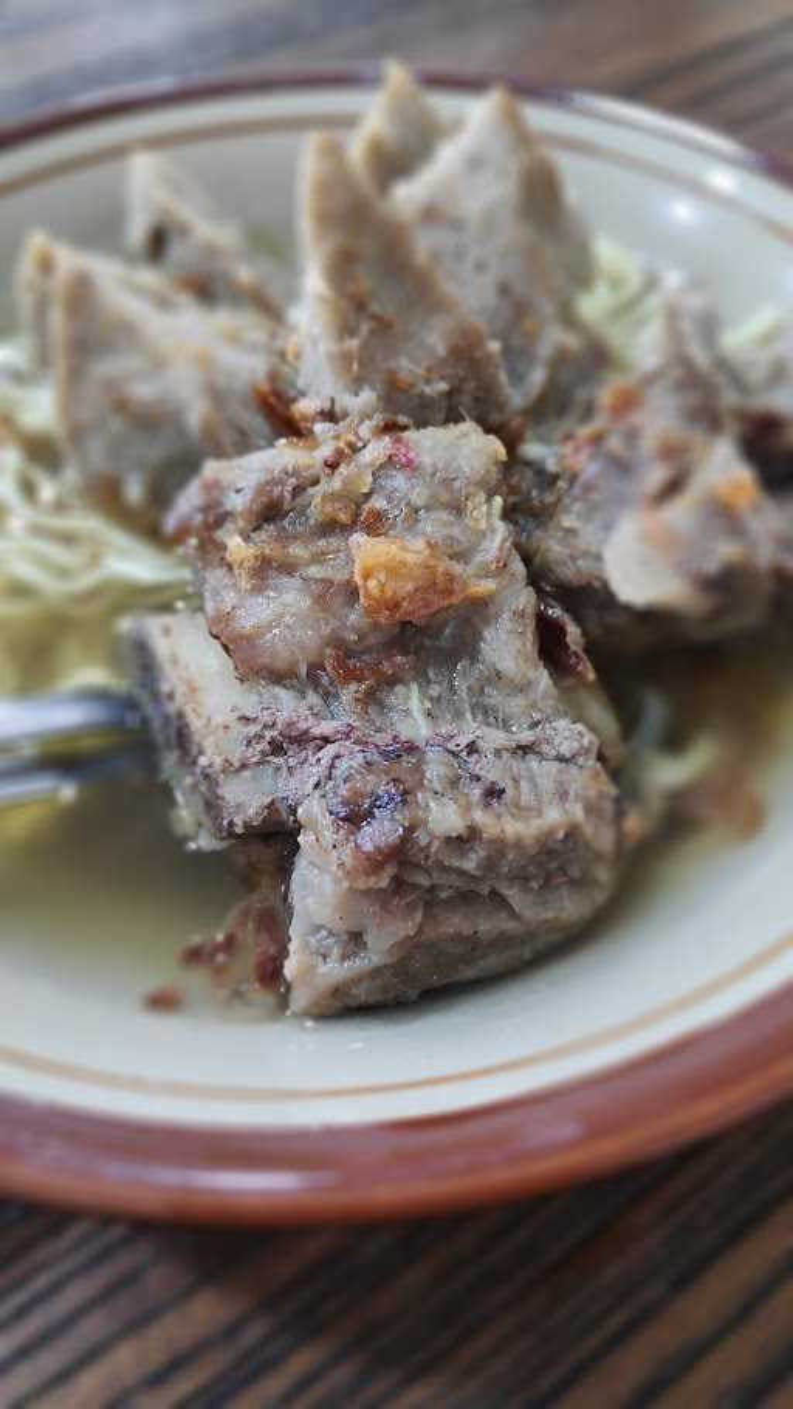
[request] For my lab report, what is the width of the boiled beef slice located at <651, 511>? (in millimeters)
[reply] 48mm.
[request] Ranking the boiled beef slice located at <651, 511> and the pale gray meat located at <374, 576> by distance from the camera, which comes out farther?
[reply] The boiled beef slice.
